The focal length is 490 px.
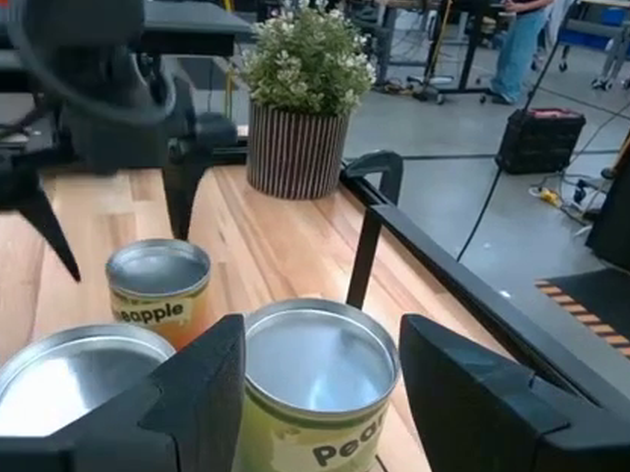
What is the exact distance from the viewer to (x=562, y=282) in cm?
222.5

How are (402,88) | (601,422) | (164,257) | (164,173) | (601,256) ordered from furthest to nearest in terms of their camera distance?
(402,88)
(601,256)
(164,173)
(164,257)
(601,422)

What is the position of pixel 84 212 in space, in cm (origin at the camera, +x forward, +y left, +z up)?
(56.8, 27.7, 2.8)

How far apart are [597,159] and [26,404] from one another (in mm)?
4172

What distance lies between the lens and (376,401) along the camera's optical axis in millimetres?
187

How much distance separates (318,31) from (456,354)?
560 millimetres

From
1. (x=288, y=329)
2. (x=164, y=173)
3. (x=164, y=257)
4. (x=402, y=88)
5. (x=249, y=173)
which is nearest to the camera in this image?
(x=288, y=329)

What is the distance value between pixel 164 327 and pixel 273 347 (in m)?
0.11

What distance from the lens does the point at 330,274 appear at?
52.0 centimetres

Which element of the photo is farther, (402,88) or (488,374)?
(402,88)

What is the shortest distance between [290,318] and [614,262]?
2614 millimetres

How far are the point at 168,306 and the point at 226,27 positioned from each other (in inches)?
35.75

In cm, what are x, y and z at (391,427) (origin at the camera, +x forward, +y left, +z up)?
(35.5, -5.5, -13.9)

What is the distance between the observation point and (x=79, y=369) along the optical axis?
180 millimetres

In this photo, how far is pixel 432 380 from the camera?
0.09m

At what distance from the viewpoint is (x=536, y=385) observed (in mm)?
73

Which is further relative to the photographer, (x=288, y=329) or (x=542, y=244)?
(x=542, y=244)

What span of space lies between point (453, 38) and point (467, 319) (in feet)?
17.33

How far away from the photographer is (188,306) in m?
0.30

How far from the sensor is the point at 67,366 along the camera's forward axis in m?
0.18

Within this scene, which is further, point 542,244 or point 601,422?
point 542,244

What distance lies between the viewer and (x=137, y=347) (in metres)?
0.19

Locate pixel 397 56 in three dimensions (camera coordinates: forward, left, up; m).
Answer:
(5.316, -0.865, 1.906)
